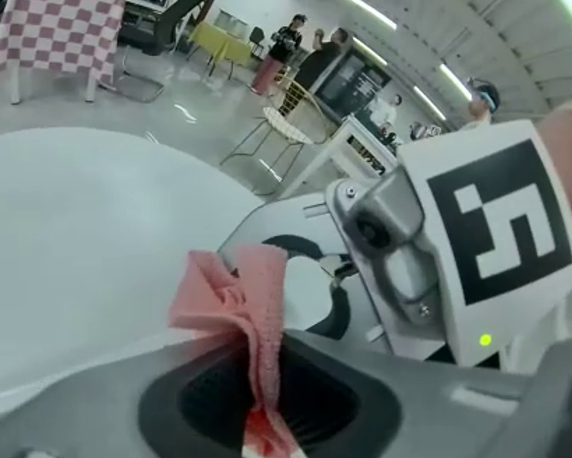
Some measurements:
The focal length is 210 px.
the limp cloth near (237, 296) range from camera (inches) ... 4.0
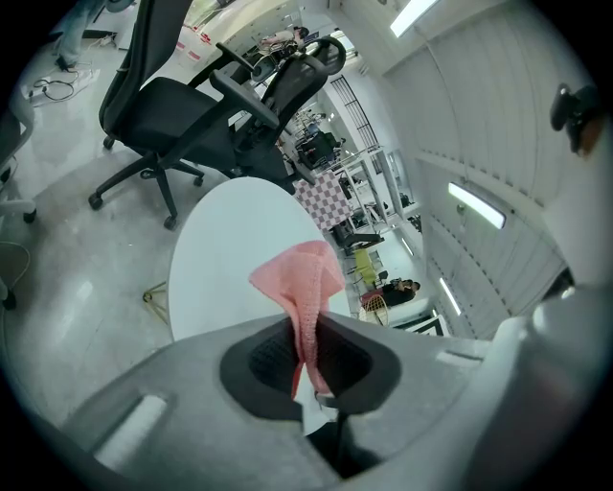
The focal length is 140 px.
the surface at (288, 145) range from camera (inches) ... 109.1
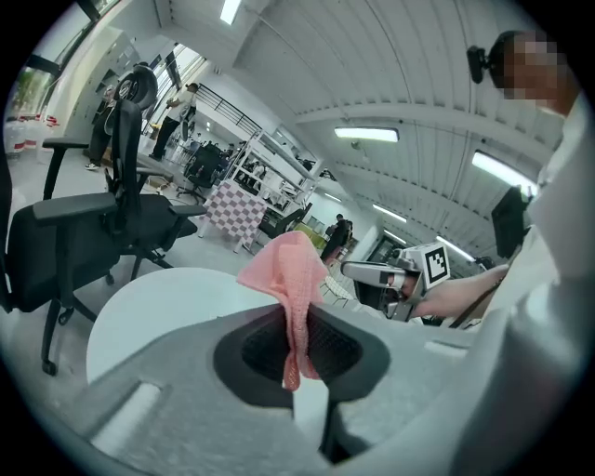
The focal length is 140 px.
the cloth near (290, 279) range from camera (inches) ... 3.9
